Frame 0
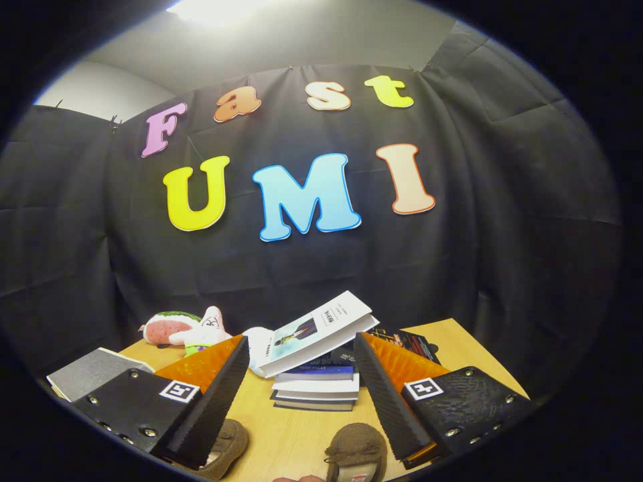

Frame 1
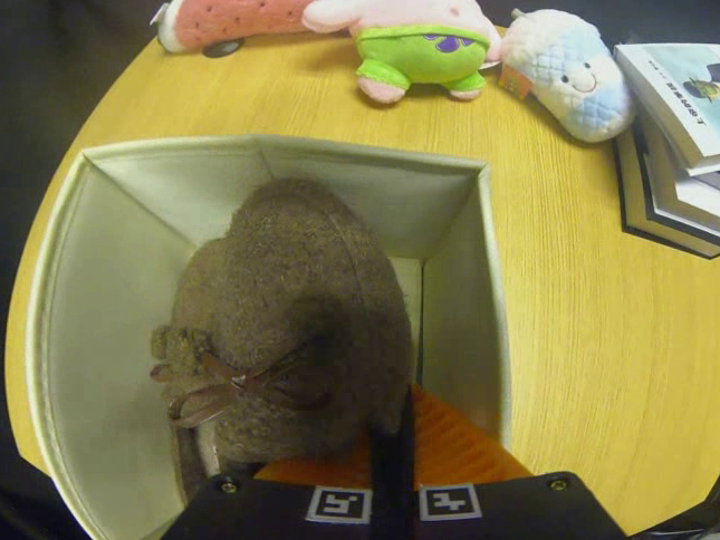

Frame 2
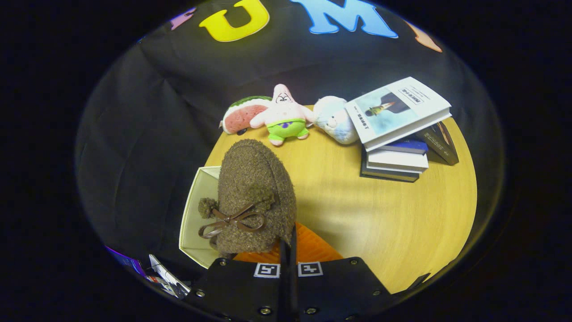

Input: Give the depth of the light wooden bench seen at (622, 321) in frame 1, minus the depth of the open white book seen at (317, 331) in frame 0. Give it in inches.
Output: -3.2 inches
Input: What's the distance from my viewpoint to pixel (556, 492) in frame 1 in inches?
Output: 2.4 inches
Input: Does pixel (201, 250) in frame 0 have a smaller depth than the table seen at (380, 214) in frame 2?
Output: no
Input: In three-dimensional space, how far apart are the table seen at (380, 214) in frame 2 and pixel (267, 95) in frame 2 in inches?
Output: 28.5 inches
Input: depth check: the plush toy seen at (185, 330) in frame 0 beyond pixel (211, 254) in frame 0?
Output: no
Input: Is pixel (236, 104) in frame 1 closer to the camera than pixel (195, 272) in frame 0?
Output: yes
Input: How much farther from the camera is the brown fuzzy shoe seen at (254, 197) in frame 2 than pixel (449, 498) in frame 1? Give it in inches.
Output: 1.8 inches
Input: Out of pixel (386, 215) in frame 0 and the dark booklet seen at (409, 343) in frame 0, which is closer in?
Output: the dark booklet seen at (409, 343) in frame 0
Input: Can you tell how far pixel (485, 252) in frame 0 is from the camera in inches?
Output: 28.6 inches
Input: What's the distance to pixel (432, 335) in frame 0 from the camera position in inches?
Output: 21.8 inches
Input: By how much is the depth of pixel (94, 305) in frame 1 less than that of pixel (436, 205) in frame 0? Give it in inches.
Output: 24.4 inches
